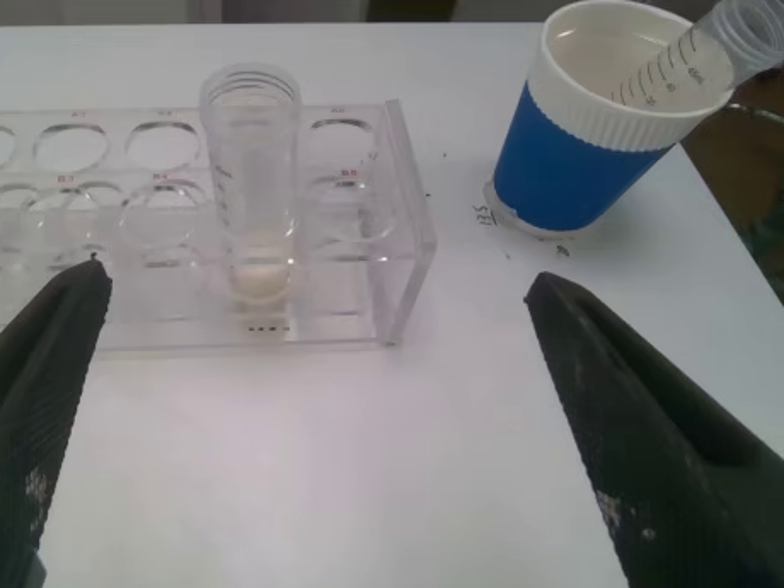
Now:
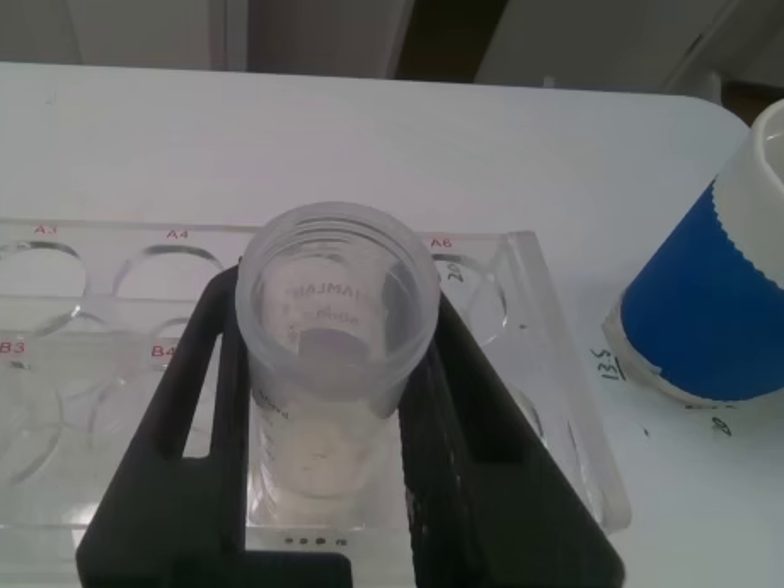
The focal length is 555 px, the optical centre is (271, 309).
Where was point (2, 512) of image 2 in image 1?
hidden
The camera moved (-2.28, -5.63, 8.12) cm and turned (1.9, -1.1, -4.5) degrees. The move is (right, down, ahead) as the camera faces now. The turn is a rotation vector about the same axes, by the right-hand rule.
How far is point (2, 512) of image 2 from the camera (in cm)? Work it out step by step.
In image 1: hidden, so can't triangulate
Estimated depth ≈ 16.8 cm
